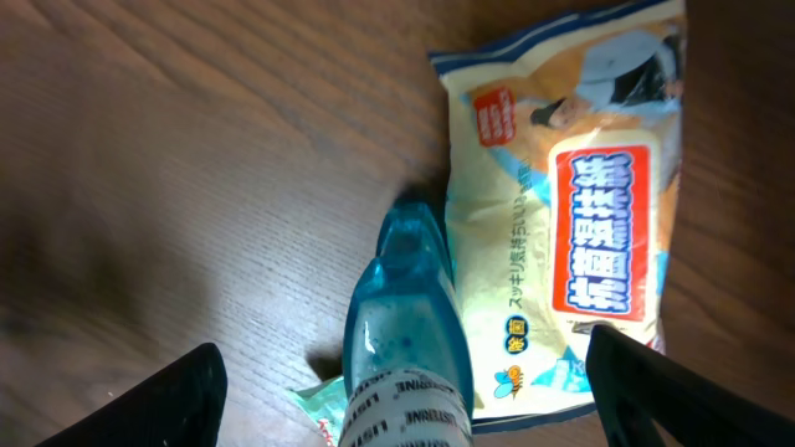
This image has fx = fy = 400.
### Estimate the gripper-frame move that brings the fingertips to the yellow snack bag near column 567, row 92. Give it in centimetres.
Right by 7.2 centimetres, up by 5.0 centimetres and forward by 10.5 centimetres.

